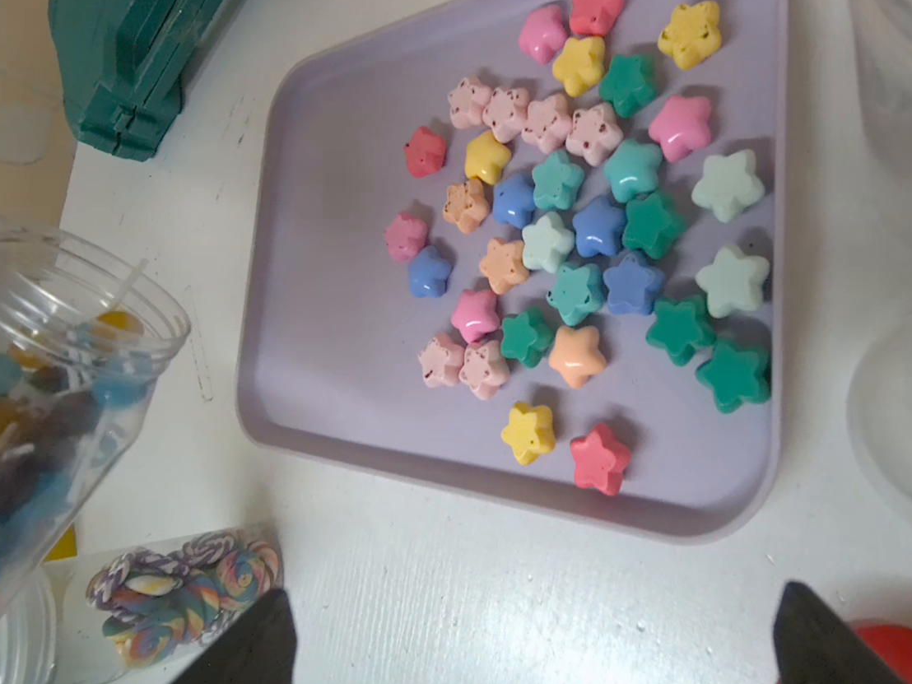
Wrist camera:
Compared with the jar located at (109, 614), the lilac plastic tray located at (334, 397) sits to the right in the photo.
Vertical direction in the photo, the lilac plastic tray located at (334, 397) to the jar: down.
